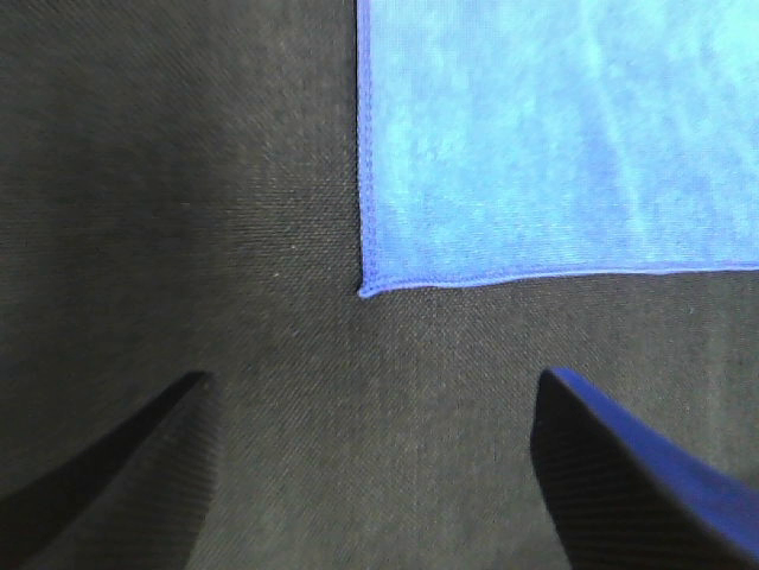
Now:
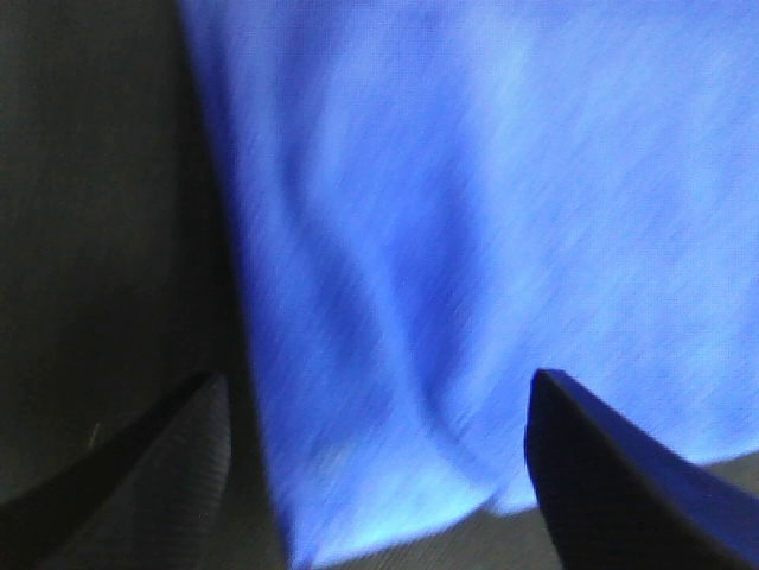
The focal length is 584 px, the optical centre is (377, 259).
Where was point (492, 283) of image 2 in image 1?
out of view
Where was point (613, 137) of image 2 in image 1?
out of view
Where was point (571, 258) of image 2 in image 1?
out of view
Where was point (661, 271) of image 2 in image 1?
out of view
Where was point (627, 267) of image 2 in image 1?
out of view
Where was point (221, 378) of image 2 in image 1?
on the gripper
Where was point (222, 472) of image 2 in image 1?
on the gripper
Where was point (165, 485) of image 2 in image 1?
on the gripper
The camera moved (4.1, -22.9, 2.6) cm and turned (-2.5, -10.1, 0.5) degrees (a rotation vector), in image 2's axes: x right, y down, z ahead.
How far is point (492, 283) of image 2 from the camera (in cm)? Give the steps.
Match in image 1: out of view, so can't triangulate
Depth: about 17.3 cm
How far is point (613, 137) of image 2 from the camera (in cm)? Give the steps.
Match in image 1: out of view, so can't triangulate
Depth: about 18.0 cm
